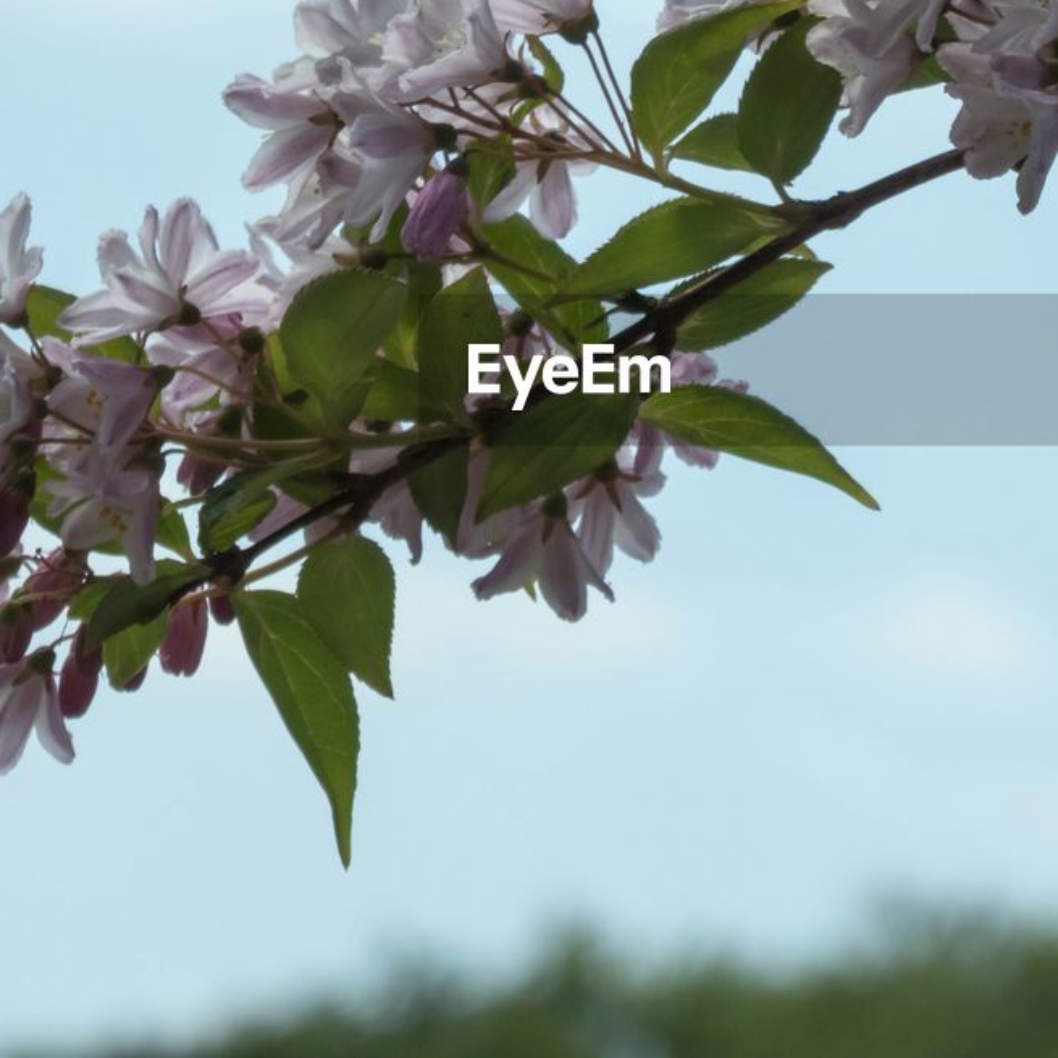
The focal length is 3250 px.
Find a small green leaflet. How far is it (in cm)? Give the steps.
Location: (307, 696)
Opposite edges: (262, 588), (352, 852)
Span in pixels = sqrt((352 - 262)**2 + (852 - 588)**2) = 279 px
Actual span ~ 4.5 cm
Distance = focal length * actual span / span in pixels = 3250 * 4.5 / 279 = 52.4 cm
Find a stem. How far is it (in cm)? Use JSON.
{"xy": [900, 186], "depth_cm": 51.8}
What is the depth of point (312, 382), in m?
0.513
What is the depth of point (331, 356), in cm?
50.8
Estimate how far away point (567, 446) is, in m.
0.509
